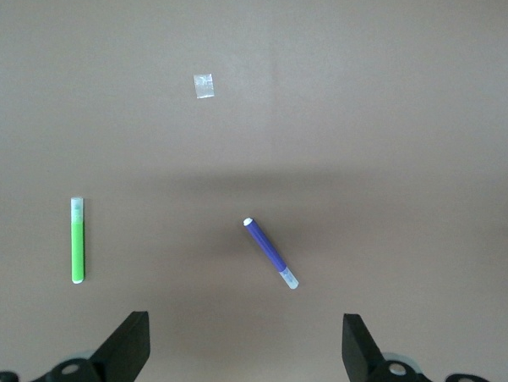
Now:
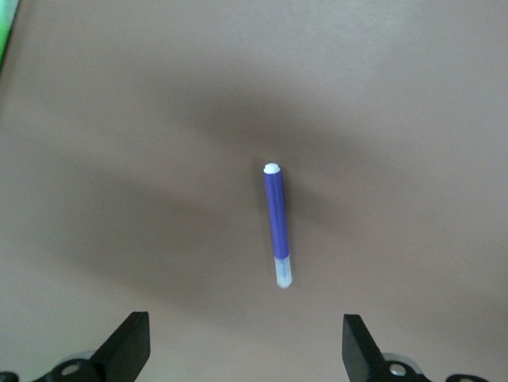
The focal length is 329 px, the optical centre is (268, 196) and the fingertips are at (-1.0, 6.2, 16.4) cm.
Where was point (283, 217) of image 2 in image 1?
[272, 248]
